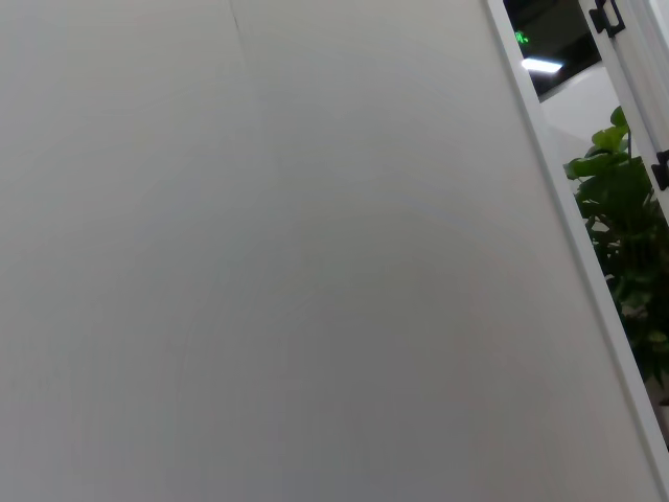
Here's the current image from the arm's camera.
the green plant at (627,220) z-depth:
68.1 inches
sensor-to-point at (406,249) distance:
21.6 inches
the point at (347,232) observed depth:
20.1 inches
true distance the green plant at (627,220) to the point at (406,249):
54.6 inches
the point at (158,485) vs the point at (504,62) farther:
The point at (504,62)
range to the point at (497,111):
26.9 inches
